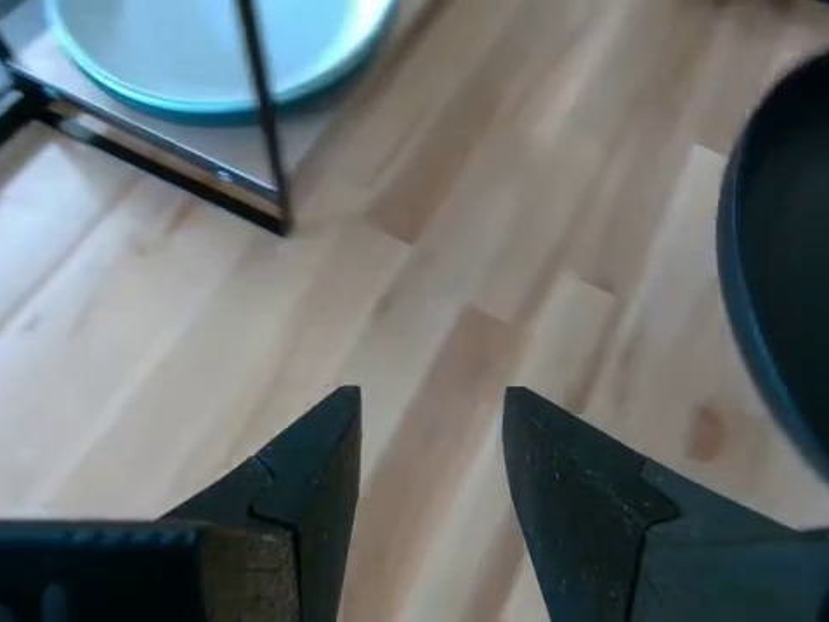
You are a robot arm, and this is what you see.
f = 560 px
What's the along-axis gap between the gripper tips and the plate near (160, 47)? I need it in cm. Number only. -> 25.0
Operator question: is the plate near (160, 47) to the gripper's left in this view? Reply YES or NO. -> YES
